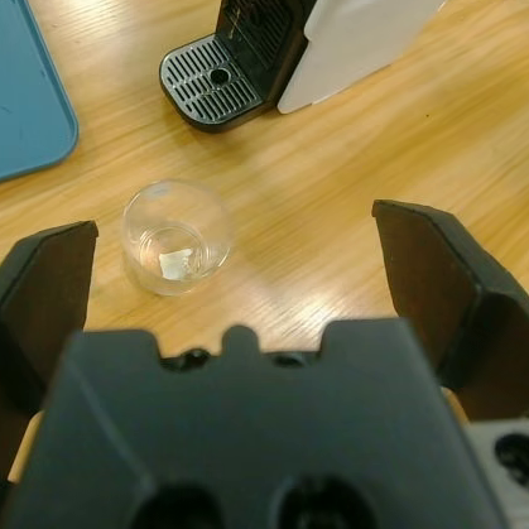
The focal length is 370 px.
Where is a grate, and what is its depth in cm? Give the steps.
Location: (200, 73)
Edge pixels: (180, 48), (230, 118)
Span in the image = sqrt((230 - 180)^2 + (118 - 48)^2) = 86 px
Physical span ≈ 8.0 cm
Distance = focal length * physical span / span in the image = 370 * 8.0 / 86 = 34.4 cm
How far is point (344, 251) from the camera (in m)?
0.36
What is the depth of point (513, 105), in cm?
45.9
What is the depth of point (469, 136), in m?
0.43
